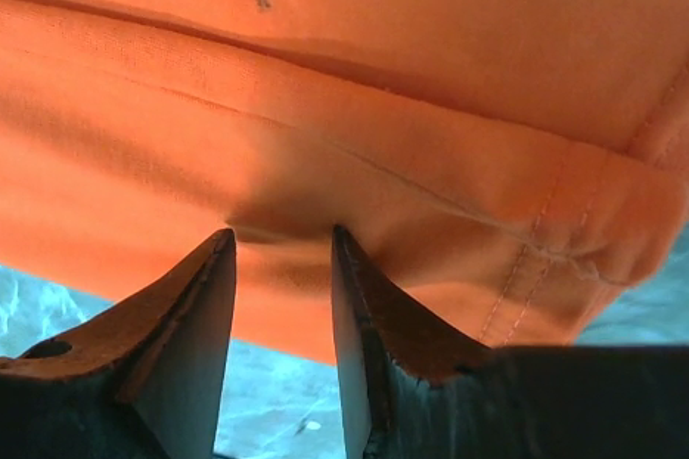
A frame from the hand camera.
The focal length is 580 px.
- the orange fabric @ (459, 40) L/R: right
